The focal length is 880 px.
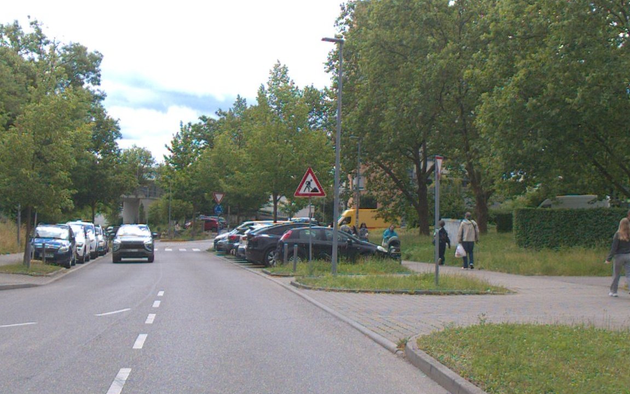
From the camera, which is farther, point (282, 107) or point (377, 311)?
point (282, 107)

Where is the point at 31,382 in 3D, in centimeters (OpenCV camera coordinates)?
(-267, 166, 818)

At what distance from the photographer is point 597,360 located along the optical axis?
8.98 meters

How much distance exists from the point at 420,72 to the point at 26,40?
32674 millimetres

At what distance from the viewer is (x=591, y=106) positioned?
1273 inches

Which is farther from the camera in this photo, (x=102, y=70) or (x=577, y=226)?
(x=102, y=70)

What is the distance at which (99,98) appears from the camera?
66862 mm

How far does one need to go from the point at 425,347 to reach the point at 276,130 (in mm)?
34171

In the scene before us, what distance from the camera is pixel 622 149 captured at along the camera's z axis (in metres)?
32.9

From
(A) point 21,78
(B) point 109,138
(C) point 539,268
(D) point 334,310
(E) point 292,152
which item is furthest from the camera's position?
(B) point 109,138

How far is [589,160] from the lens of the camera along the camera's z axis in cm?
3546

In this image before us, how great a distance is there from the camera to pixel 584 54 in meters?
33.4

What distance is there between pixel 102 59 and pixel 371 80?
25452 millimetres

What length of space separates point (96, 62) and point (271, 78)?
2735cm

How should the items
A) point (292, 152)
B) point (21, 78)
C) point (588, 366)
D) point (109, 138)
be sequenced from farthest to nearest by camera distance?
point (109, 138) → point (21, 78) → point (292, 152) → point (588, 366)

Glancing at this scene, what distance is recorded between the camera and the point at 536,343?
31.9 ft

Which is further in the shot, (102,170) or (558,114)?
(102,170)

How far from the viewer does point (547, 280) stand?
23.7 meters

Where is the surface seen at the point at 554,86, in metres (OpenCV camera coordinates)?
(8.72, -3.83, 33.01)

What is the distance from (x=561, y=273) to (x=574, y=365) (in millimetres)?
17596

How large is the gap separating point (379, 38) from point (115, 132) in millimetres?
18917

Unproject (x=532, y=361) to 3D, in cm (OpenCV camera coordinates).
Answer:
(213, 153, 877)

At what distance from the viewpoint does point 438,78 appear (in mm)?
47690
